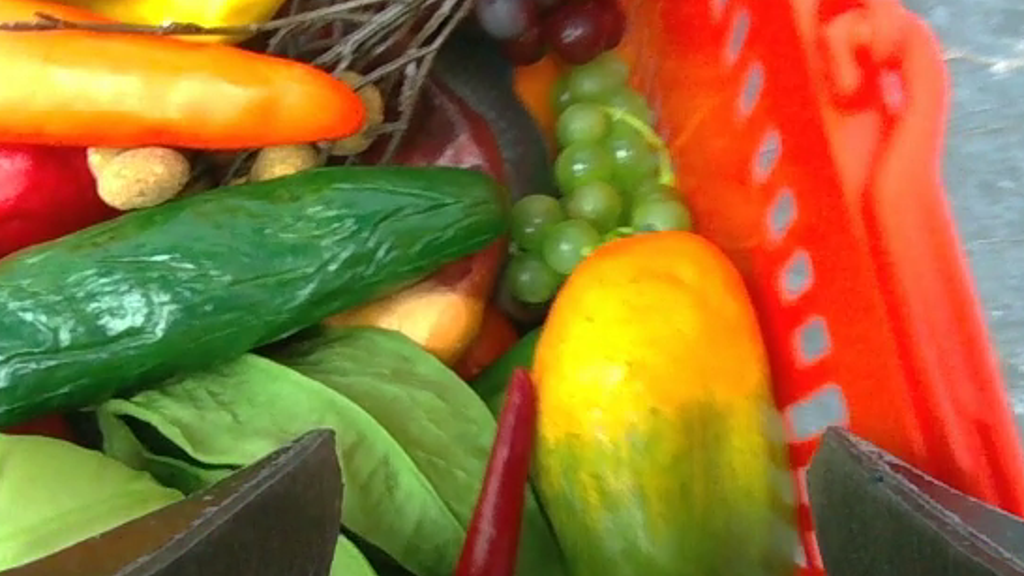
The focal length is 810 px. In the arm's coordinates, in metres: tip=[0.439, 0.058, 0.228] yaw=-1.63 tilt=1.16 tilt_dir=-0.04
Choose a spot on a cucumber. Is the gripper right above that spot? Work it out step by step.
Cucumber: pixel (141, 299)
Going straight down, the gripper lands at: (581, 468)
Offset right in the image ≈ -0.108 m
Offset up in the image ≈ 0.042 m
Image right, in the arm's axes = (cos(yaw), sin(yaw)) = (cos(-1.63), sin(-1.63)) = (-0.059, -0.998)
Image up, in the arm's axes = (-sin(yaw), cos(yaw)) = (0.998, -0.059)
Move = offset right · image right + offset up · image up = -0.108 · (-0.059, -0.998) + 0.042 · (0.998, -0.059) = (0.048, 0.105) m
Target = tip + move = (0.439, 0.058) + (0.048, 0.105) = (0.487, 0.163) m
Length of the move = √(0.048² + 0.105²) = 0.115 m
Lined up (within 0.02 m)? 0.115 ≥ 0.02, so no
